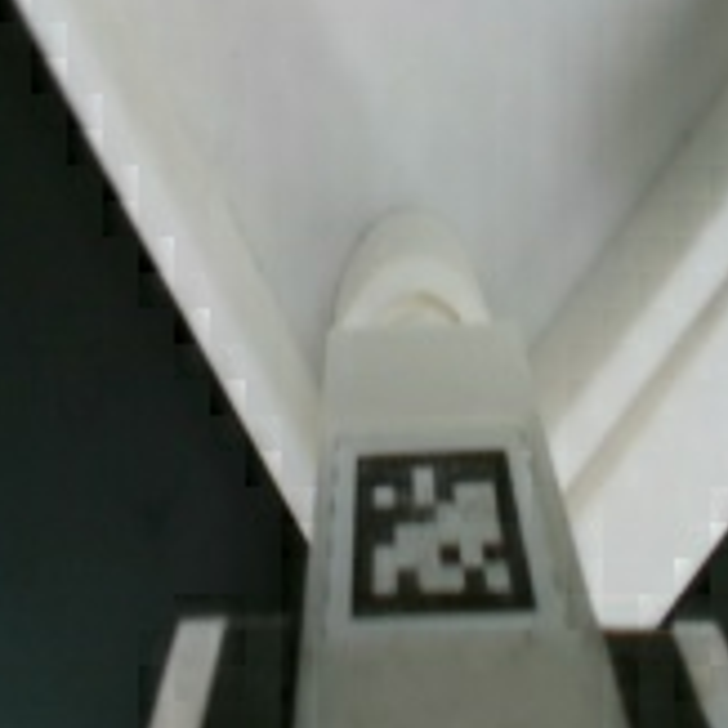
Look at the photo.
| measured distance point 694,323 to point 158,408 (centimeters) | 11.3 |
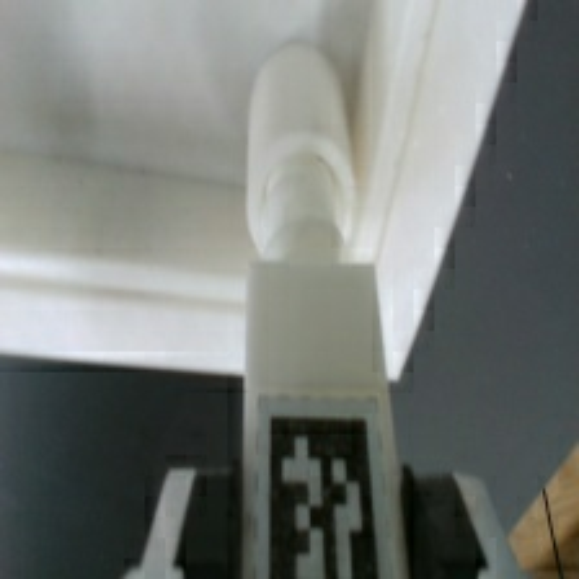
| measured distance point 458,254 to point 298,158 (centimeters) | 10.2 |
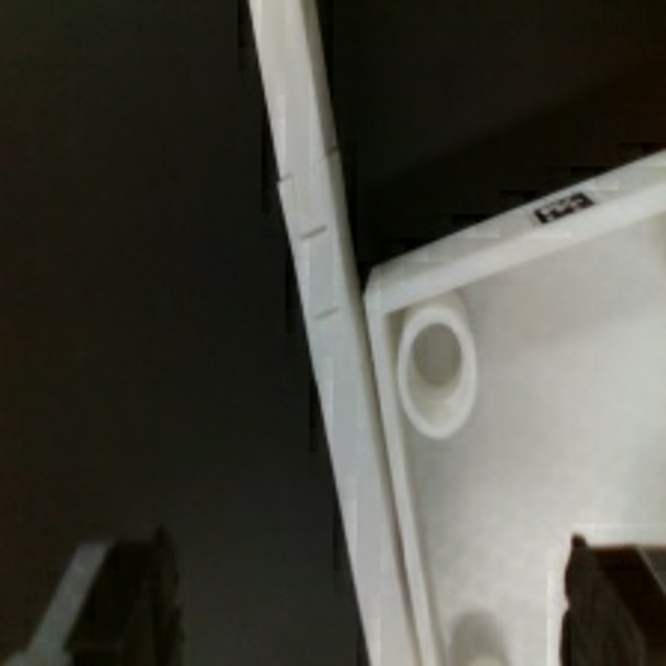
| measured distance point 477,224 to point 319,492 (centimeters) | 10.7 |
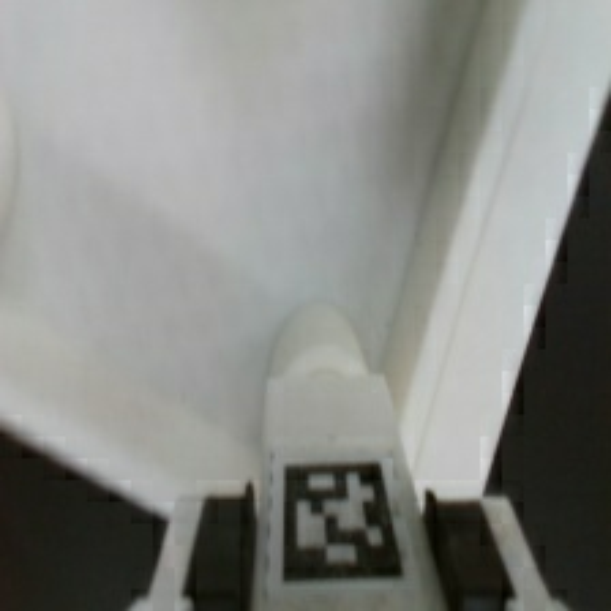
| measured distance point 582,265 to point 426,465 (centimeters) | 7.4 |
